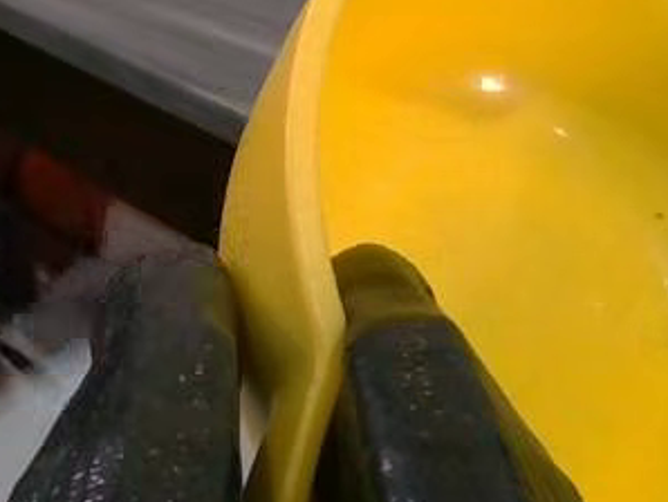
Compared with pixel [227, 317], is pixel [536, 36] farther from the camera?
Yes
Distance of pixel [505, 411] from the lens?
Close to 68 millimetres.
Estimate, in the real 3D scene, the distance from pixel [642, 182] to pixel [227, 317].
About 117 millimetres, straight-line.
